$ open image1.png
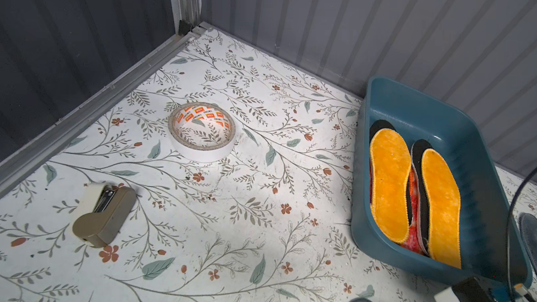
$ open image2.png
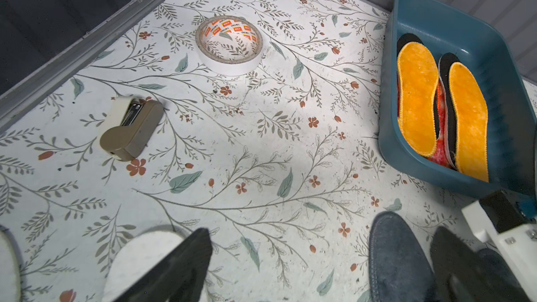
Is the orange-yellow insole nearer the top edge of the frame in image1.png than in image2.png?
no
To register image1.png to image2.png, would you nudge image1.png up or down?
up
